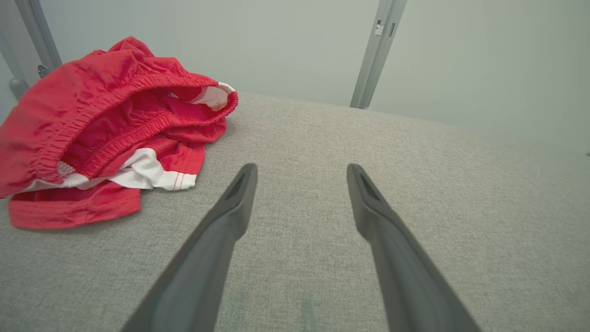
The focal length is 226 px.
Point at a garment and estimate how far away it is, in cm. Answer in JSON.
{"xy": [107, 128], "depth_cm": 18.8}
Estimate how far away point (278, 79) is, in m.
0.694
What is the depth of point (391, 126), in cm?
36.7
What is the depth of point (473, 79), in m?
0.665
